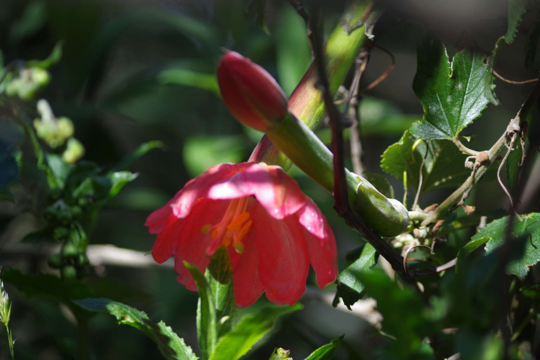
Find the distance between the green leaf with toothed edge at x=448, y=90 and the camera.
Answer:
0.247 m
Edge to edge, how wide is the green leaf with toothed edge at x=448, y=90?
Answer:
0.035 m
the pink flower petal at x=280, y=257, width
Answer:
0.019 m
